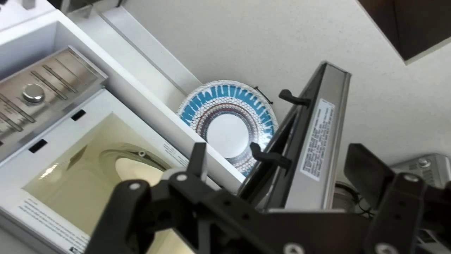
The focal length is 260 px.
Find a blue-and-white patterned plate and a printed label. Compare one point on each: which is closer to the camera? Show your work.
Blue-and-white patterned plate: pixel (224, 110), depth ≈ 99.5 cm
Printed label: pixel (318, 135), depth ≈ 23.1 cm
Depths: 23.1 < 99.5
Closer: printed label
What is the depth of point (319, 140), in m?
0.227
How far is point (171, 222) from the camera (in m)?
0.115
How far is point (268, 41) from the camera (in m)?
0.884
